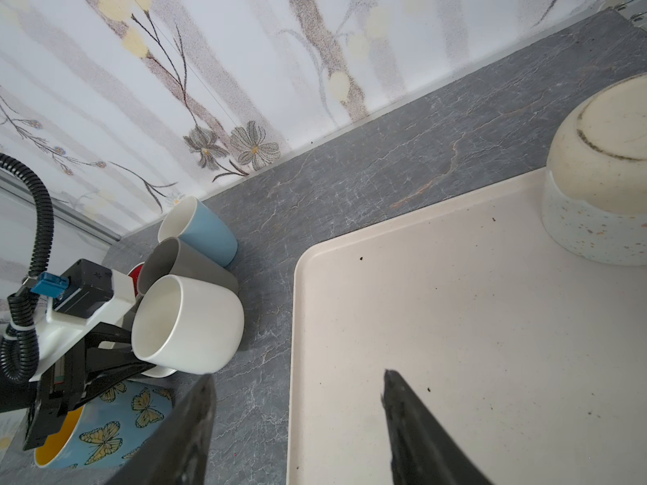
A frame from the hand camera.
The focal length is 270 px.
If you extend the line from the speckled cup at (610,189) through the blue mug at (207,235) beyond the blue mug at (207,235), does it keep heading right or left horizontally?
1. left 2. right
1
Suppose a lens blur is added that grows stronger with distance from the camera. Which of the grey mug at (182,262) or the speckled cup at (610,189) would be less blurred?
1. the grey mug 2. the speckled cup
2
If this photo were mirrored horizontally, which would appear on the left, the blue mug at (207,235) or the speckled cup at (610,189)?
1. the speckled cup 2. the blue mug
1
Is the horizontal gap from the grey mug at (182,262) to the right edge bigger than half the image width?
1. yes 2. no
1
